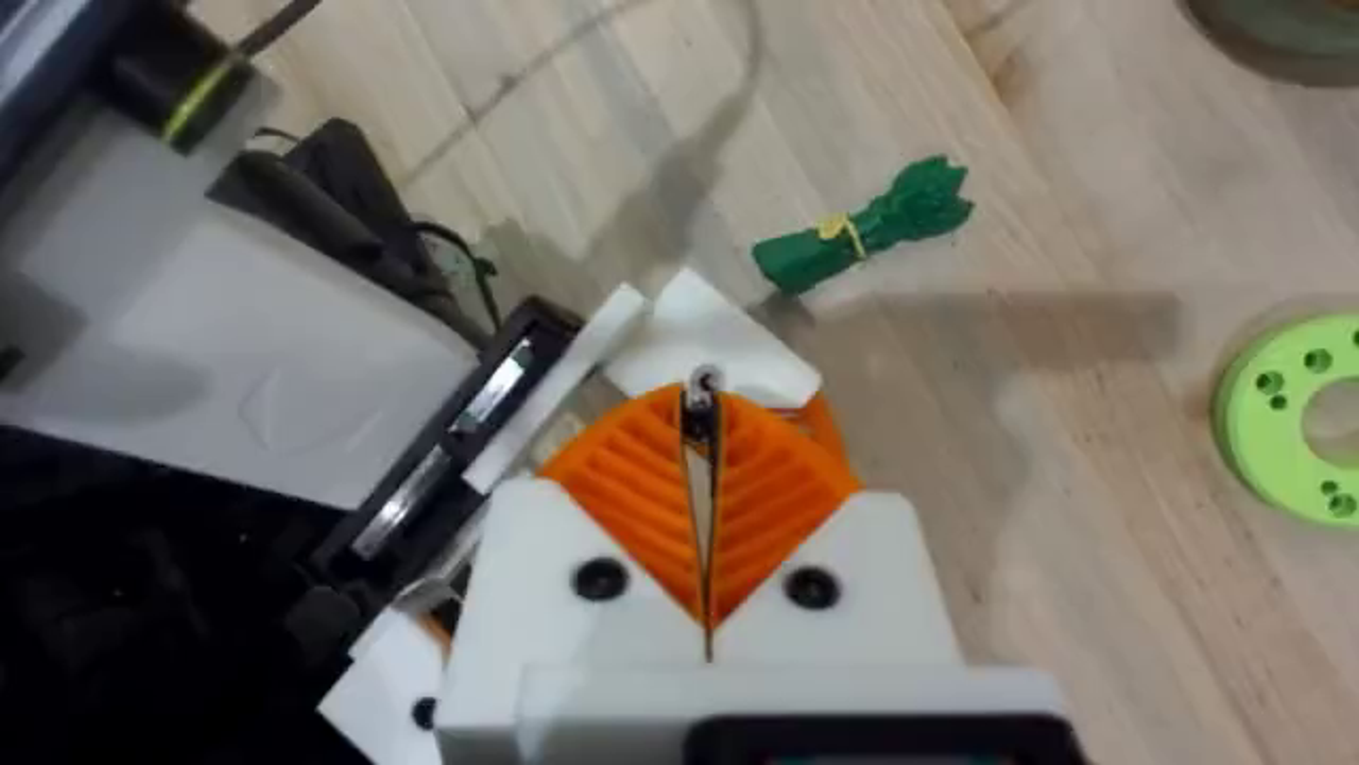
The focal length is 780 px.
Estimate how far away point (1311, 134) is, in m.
0.328
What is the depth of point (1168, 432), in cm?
34.9
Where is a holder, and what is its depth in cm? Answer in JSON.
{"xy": [712, 338], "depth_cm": 22.0}
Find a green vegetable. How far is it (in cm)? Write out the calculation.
Position in the image: (871, 224)
Endpoints: (757, 269), (963, 183)
Size in the image = sqrt((963 - 757)**2 + (269 - 183)**2) = 223 px
True size ~ 9.6 cm
Distance = focal length * true size / size in the image = 780 * 9.6 / 223 = 33.6 cm
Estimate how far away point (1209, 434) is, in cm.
34.5
